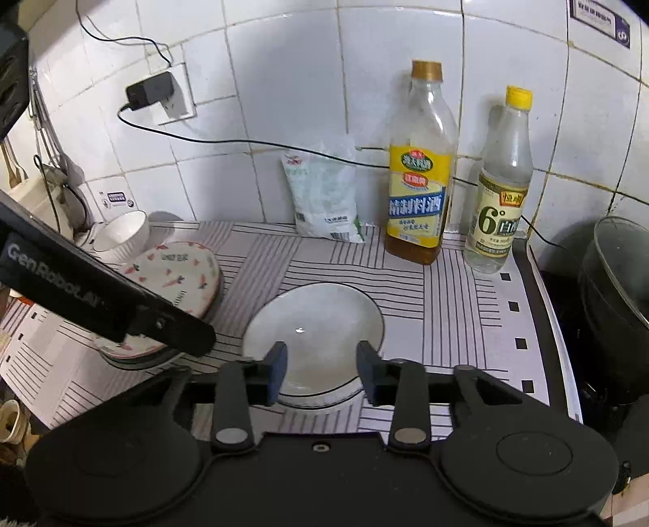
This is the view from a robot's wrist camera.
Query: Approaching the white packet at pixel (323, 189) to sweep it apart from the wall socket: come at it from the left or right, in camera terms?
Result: left
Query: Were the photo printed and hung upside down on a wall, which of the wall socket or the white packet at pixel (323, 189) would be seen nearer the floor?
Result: the wall socket
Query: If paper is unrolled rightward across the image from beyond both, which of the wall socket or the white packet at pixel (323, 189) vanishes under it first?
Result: the wall socket
